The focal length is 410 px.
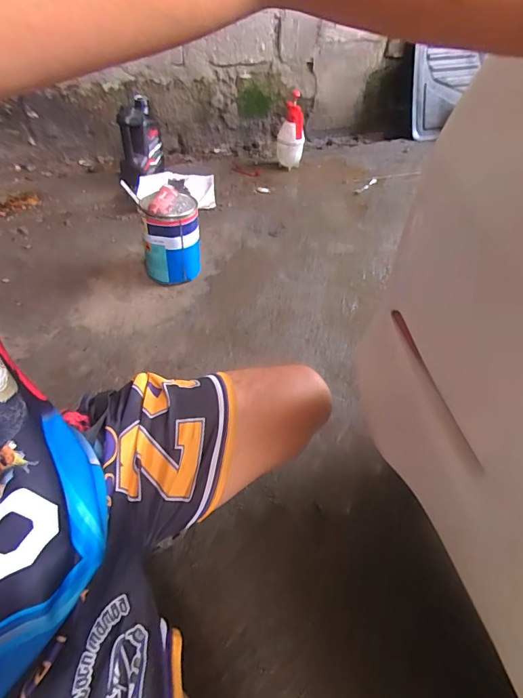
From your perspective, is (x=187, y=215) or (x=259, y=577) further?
(x=187, y=215)

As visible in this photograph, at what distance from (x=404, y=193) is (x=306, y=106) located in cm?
78.7

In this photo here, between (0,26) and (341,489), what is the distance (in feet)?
2.581

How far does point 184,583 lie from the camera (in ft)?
2.218

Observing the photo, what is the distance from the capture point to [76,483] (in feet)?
1.241

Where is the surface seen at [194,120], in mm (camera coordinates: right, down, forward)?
(-300, -1026, 1859)

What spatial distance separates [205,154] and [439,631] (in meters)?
1.929

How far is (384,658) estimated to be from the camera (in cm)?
61.1

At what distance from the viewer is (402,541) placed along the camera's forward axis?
69.3cm

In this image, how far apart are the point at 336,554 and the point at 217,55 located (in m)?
1.823

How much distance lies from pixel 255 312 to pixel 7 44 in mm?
976

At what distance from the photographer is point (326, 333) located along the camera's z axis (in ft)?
3.631

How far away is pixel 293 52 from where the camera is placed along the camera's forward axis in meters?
1.871

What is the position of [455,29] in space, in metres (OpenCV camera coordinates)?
(0.080, -0.132, 0.171)

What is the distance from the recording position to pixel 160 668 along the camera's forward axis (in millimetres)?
395

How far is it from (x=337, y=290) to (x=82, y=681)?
1.060 meters

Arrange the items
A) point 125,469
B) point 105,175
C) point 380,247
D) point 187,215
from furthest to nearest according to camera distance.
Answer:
point 105,175 → point 380,247 → point 187,215 → point 125,469

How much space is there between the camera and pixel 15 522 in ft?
1.008

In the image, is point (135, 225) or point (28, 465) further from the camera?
point (135, 225)

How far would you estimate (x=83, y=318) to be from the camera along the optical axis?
3.583 feet

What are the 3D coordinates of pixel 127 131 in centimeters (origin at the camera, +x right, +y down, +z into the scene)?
(-46.3, -75.2, 143.1)

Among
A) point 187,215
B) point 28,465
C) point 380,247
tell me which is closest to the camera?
point 28,465
